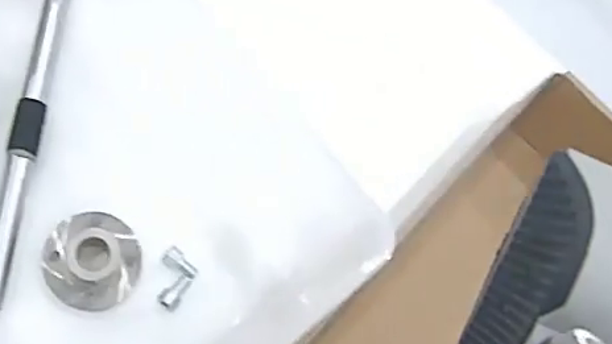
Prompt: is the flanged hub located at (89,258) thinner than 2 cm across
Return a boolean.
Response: false

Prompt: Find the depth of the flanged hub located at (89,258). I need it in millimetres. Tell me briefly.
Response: Measured from the camera, the flanged hub located at (89,258) is 349 mm away.

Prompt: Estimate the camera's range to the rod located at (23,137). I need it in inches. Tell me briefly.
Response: The rod located at (23,137) appears at a camera distance of 13.9 in.

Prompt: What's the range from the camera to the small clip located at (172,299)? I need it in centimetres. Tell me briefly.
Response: The range from the camera to the small clip located at (172,299) is 35.4 cm.

